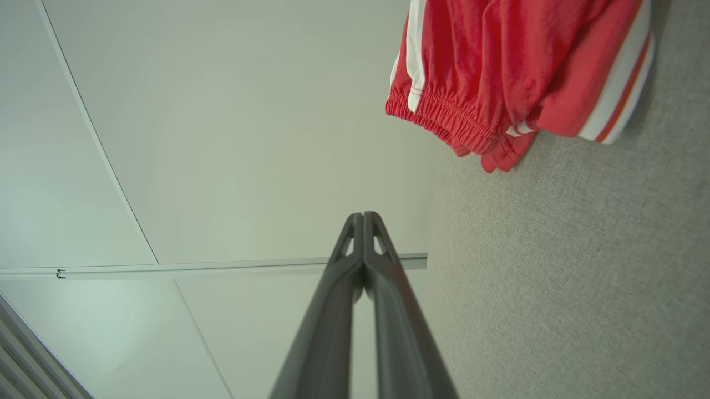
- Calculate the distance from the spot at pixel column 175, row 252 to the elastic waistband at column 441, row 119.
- Looks like 23.8 inches.
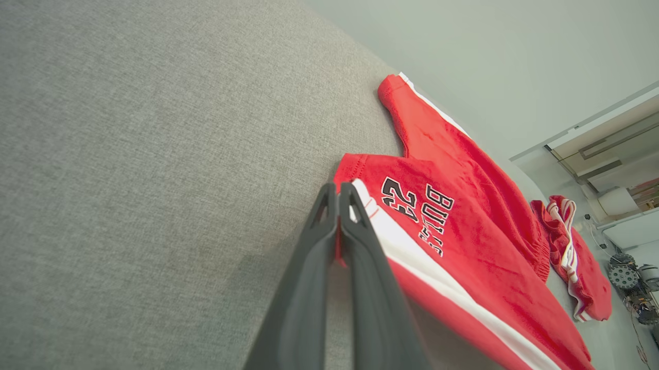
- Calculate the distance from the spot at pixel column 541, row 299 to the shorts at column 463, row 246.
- Looks like 3.3 inches.
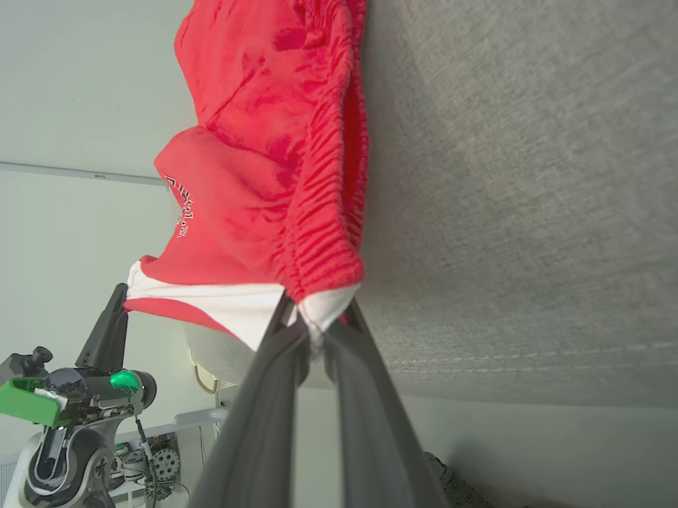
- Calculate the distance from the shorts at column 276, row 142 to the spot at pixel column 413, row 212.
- Looks like 2.8 inches.
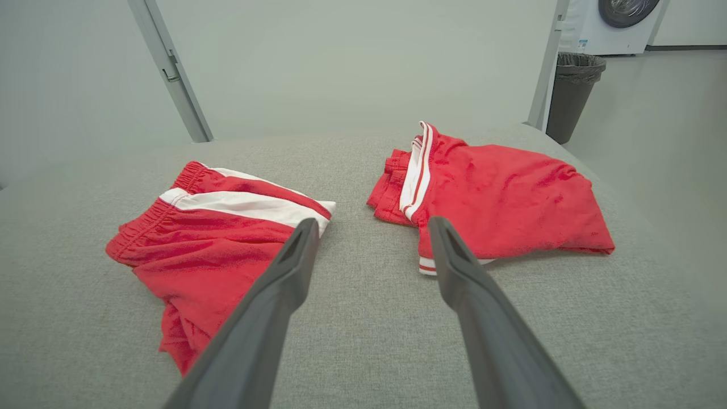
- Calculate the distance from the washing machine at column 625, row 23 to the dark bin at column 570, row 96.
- Looks like 76.6 inches.
